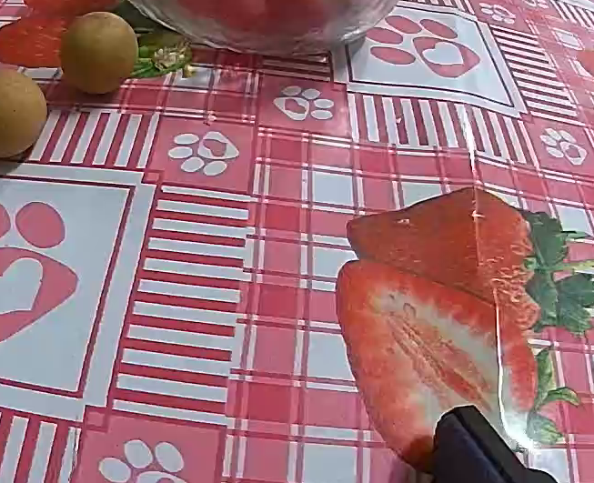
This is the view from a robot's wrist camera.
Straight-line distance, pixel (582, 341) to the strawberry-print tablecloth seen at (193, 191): 116 millimetres.
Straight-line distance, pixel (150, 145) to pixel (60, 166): 27 millimetres.
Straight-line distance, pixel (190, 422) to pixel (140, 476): 16 millimetres.
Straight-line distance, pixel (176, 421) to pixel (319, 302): 45 millimetres.
